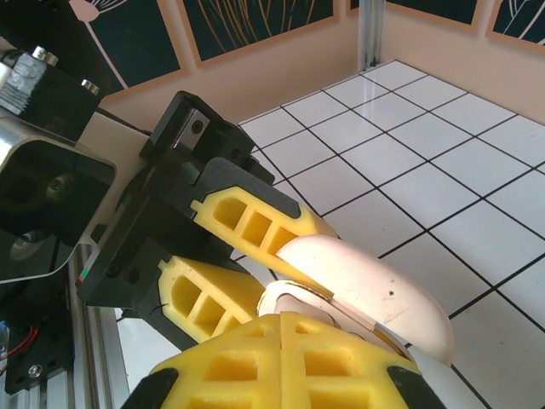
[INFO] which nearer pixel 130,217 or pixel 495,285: Pixel 130,217
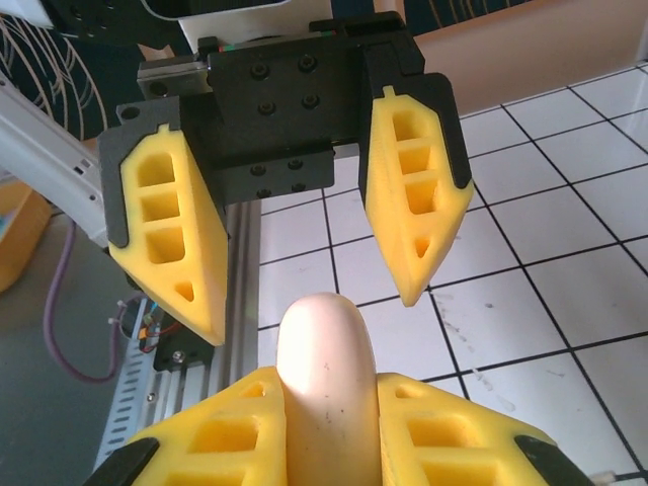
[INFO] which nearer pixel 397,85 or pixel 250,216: Pixel 397,85
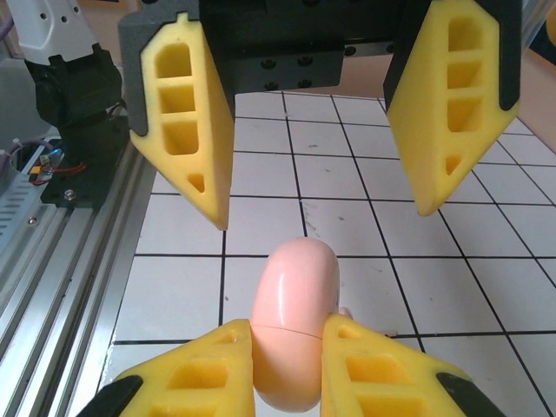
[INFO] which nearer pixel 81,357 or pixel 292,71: Pixel 292,71
